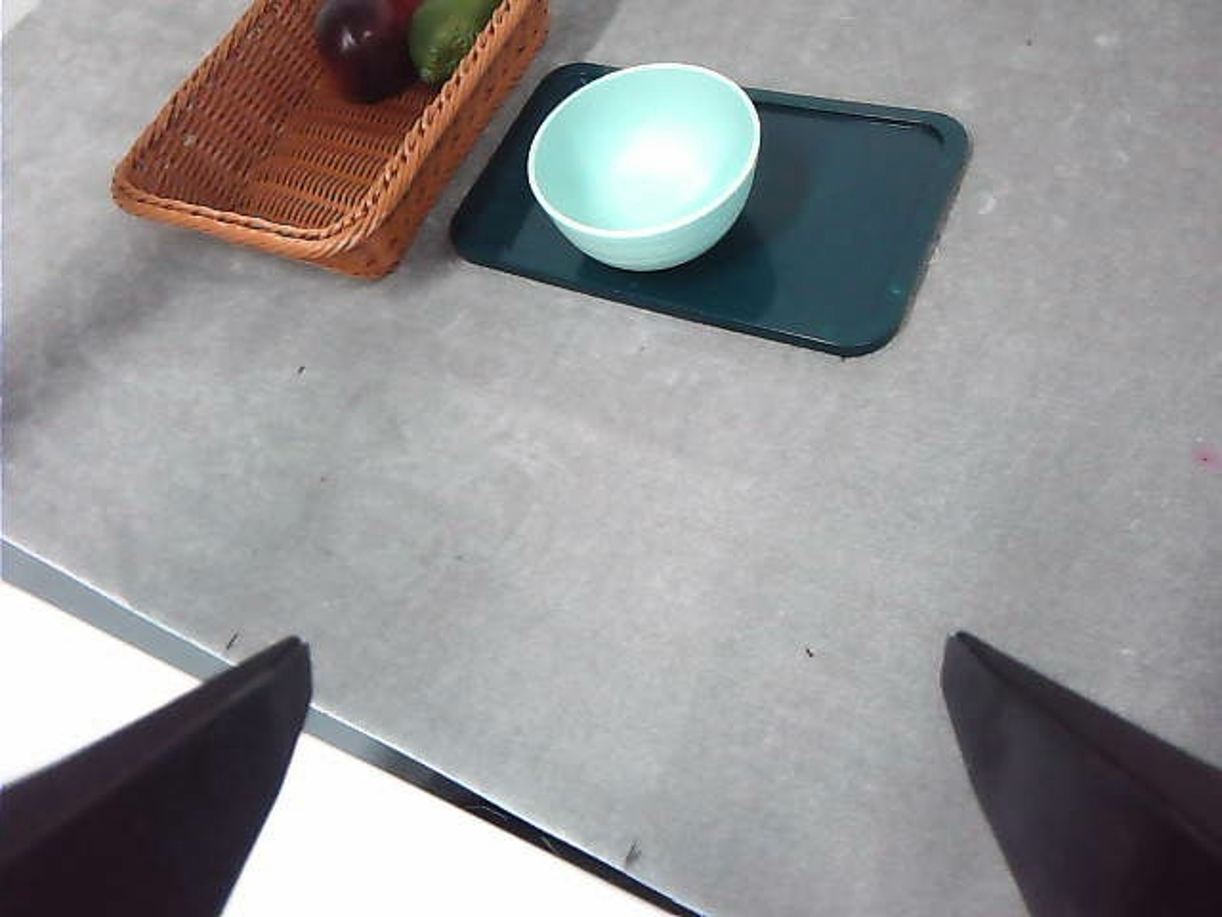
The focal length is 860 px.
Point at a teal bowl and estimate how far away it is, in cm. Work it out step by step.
Position in the image: (642, 161)
Endpoints: (570, 240), (730, 81)
Apparent size = sqrt((730 - 570)**2 + (240 - 81)**2) = 226 px
Physical size ~ 11.8 cm
Depth = focal length * physical size / apparent size = 860 * 11.8 / 226 = 44.9 cm
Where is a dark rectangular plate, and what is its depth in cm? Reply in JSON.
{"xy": [816, 268], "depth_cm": 45.0}
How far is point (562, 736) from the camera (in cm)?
36.6
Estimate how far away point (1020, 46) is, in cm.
49.8
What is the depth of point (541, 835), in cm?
35.4
